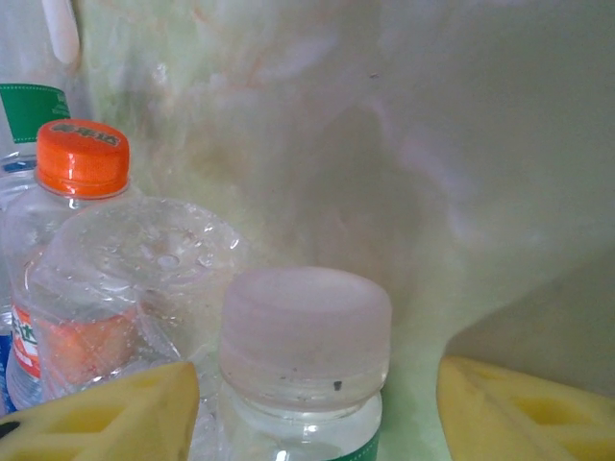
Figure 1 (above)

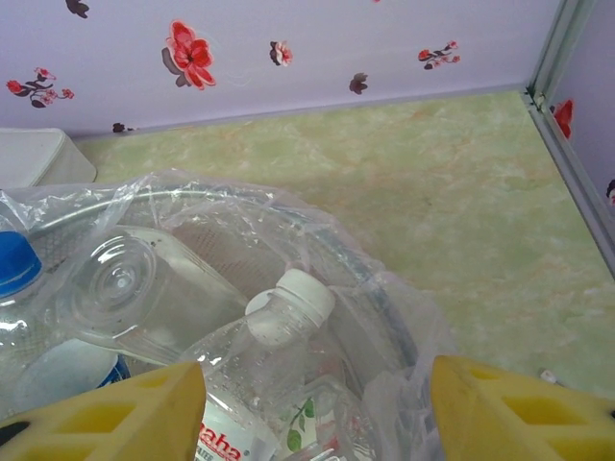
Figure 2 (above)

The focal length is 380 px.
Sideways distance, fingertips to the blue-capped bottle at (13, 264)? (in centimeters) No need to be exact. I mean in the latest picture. 14 cm left
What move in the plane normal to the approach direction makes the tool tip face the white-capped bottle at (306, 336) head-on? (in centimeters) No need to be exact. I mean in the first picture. 0 cm left, 2 cm up
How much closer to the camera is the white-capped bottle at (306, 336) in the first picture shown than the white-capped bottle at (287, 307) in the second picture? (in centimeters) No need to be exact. 11 cm
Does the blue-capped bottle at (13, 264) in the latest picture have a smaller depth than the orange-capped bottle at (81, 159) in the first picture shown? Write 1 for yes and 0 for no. 0
